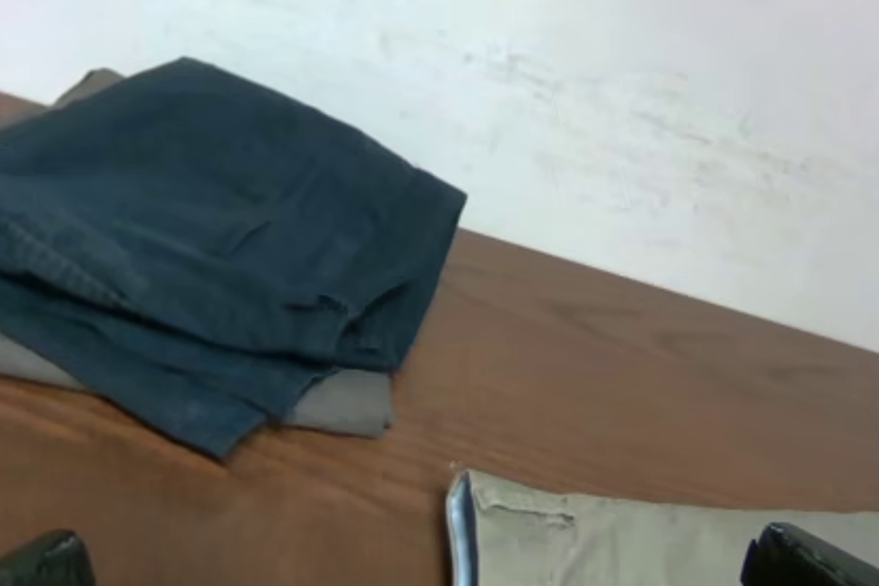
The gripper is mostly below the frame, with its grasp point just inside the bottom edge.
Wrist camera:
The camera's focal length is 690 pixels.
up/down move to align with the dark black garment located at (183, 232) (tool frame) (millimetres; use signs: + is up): -56
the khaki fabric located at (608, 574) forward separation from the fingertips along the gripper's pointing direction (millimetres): 165
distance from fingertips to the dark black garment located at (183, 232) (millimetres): 339
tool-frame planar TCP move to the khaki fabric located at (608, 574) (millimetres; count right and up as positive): (87, -175)
